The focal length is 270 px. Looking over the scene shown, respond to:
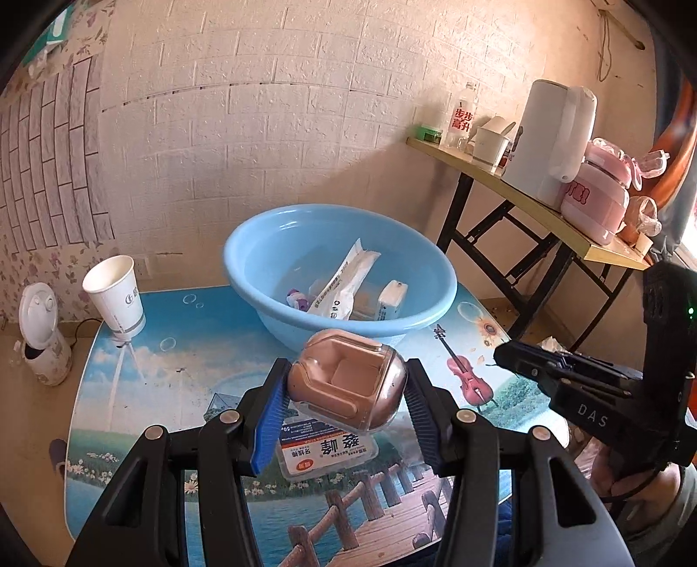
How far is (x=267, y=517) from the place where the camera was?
0.487 feet

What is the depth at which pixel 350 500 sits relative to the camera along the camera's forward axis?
0.564 feet

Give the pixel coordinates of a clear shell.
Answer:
(349, 384)

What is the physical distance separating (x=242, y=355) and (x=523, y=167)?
19.20 inches

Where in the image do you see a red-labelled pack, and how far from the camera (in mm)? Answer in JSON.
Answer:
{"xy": [326, 449], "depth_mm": 184}

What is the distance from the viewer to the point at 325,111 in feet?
1.850

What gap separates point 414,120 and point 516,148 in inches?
15.66

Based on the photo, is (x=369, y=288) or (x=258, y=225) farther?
(x=369, y=288)

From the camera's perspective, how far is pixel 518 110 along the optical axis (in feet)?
2.071

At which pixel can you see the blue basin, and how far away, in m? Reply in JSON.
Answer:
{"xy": [269, 257], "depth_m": 0.337}

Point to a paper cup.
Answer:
(115,292)

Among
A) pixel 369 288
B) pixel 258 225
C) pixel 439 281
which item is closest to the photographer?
pixel 439 281

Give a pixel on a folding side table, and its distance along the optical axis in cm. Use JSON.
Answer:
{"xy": [549, 227], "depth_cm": 30.8}

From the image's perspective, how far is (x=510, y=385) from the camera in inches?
11.38

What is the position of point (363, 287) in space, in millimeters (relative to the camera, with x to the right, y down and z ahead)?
(22, -12, 378)

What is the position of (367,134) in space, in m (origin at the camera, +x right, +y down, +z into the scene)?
(0.054, -0.437, 0.632)

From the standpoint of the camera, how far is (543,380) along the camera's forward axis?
0.428 ft

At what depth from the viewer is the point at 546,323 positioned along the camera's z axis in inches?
49.46

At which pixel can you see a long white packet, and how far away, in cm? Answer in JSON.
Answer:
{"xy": [343, 284], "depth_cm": 30.3}

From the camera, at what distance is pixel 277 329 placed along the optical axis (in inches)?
10.29

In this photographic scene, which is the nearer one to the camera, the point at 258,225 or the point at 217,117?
the point at 258,225

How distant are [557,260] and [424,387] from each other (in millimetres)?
526

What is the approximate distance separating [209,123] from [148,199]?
0.275 metres
